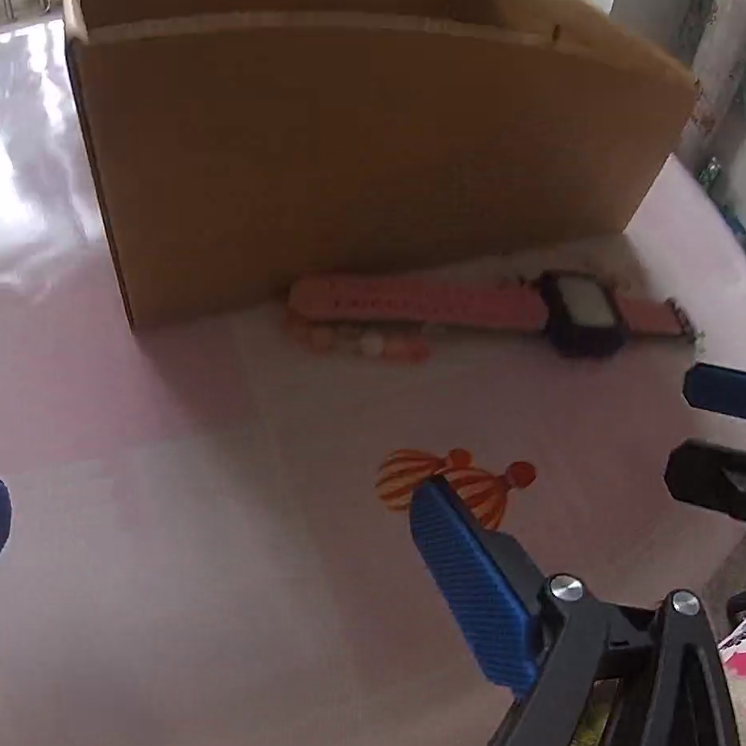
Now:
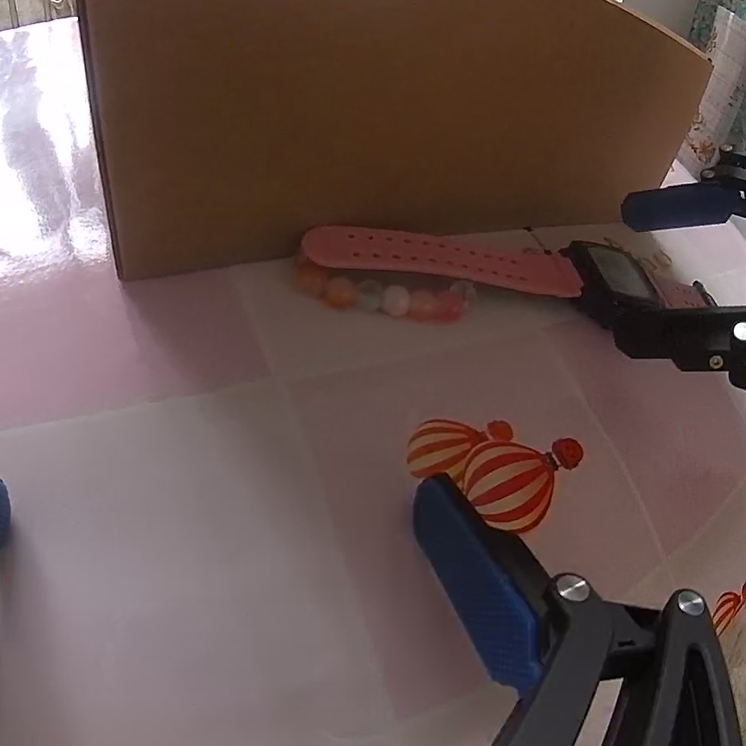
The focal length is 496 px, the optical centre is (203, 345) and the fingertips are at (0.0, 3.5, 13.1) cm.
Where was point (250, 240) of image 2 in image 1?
[245, 291]
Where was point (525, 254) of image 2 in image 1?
[496, 291]
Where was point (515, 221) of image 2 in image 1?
[493, 249]
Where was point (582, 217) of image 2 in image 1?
[559, 237]
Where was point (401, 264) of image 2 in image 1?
[377, 312]
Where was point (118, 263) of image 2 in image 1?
[130, 315]
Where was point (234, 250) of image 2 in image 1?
[230, 300]
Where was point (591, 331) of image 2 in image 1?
[553, 361]
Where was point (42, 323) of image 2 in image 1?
[63, 368]
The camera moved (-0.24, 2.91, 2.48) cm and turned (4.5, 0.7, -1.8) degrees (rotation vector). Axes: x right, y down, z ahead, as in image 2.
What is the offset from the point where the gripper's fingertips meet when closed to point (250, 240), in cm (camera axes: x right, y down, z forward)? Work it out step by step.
Same point in image 1: (245, 291)
Lens distortion: small
With the camera's turn undone = (245, 291) rotated by (-4.5, -0.7, 1.8) degrees = (240, 331)
Parallax in y = 331 - 240 = 91 px
Pixels from centre = 331 - 345 = -14 px
Depth = (focal length · move down - pixels from centre · move ahead) / parallax = (496 · 2.91 - (-14) · 2.48) / 91 = (1443.36 - (-34.72)) / 91 = 1478.08 / 91 = 16.2 cm
Right of the camera = (x - centre x) · depth / focal length = (250 - 203) · 16.2 / 496 = 1.5 cm
Down from the camera = (y - centre y) · depth / focal length = (240 - 345) · 16.2 / 496 = -3.4 cm
Offset = (right, down, depth) - fingertips = (1.5, -3.4, 16.2) - (0.0, 3.5, 13.1) = (1.5, -6.9, 3.1) cm
Would the fingertips close on that exact spot? no
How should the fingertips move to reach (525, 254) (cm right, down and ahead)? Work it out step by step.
Same point in image 1: (496, 291)
Lens distortion: too large to triangulate
Estimated depth ≈ 16.0 cm
Right of the camera ≈ 12.5 cm
Down from the camera ≈ -3.5 cm
Offset = (right, down, depth) - fingertips = (12.5, -3.5, 16.0) - (0.0, 3.5, 13.1) = (12.5, -7.0, 2.9) cm
Would the fingertips close on that exact spot? no
